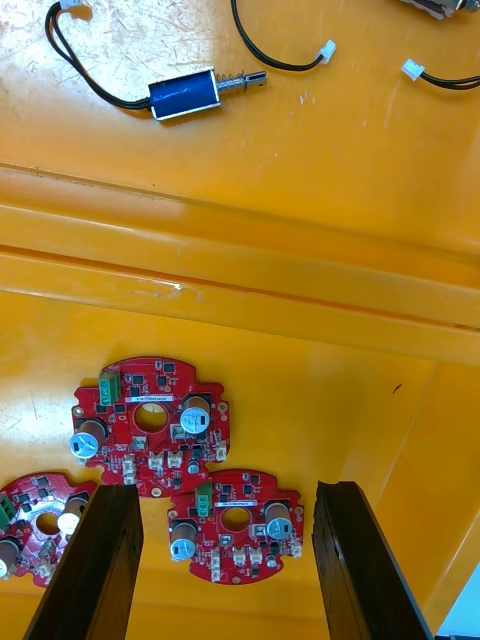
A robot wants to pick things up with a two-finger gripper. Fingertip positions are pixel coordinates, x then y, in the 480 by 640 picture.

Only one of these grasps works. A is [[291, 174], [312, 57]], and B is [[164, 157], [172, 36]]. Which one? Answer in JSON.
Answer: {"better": "B", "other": "misses"}

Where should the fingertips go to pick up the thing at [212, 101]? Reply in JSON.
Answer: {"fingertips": [[173, 50], [183, 146]]}

